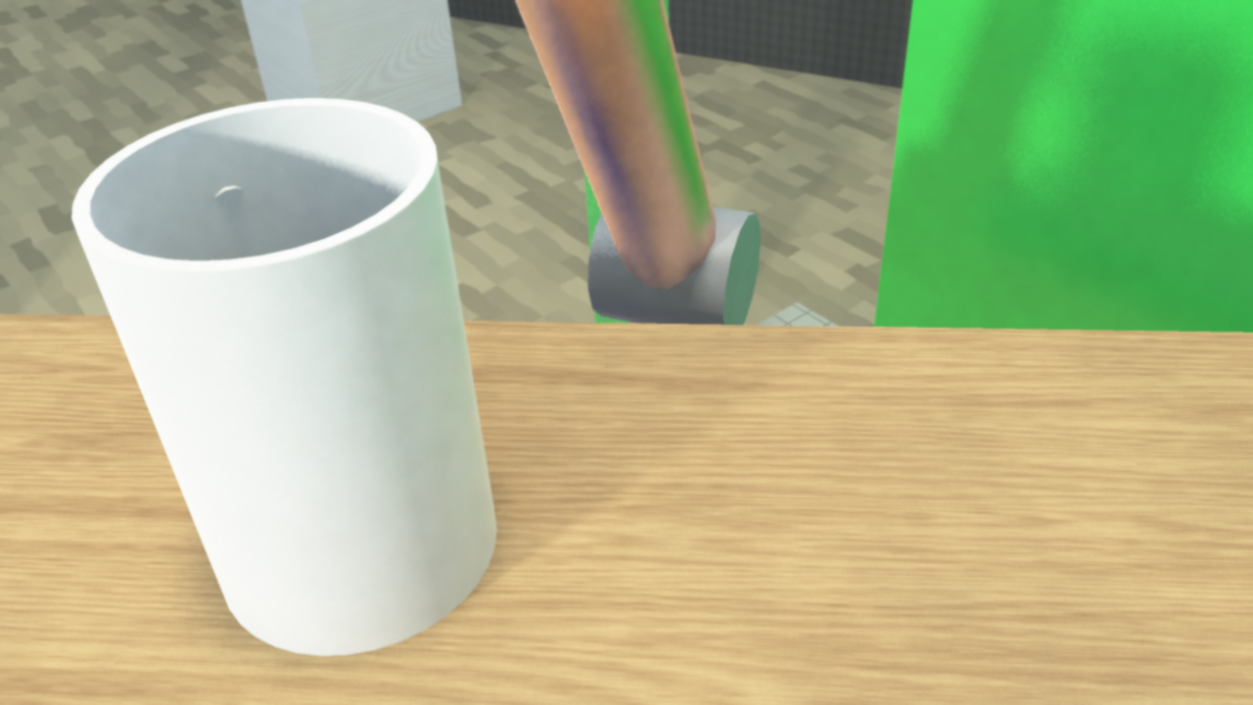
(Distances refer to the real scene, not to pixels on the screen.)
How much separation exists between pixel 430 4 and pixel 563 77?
2528 mm

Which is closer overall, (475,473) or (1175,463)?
(475,473)

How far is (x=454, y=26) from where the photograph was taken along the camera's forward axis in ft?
11.125

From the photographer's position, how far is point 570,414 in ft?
1.048

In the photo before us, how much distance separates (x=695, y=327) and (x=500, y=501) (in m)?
0.094

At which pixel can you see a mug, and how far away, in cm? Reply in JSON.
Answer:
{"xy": [302, 361], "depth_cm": 20.4}

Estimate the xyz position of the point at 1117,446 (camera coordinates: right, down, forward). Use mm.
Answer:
(135, 26, 299)

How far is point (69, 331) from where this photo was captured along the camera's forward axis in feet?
1.193

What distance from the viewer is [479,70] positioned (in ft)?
10.208

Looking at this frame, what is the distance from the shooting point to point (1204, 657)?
0.802 ft

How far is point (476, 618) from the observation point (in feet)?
0.858

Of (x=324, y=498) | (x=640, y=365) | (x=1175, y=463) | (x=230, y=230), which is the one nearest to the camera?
(x=324, y=498)

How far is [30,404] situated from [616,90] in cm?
20.9

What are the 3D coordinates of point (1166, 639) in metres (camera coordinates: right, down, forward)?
(0.123, 0.065, 0.249)

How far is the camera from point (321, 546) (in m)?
0.233

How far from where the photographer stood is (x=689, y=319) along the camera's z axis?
49.1cm

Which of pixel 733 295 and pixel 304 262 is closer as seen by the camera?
pixel 304 262
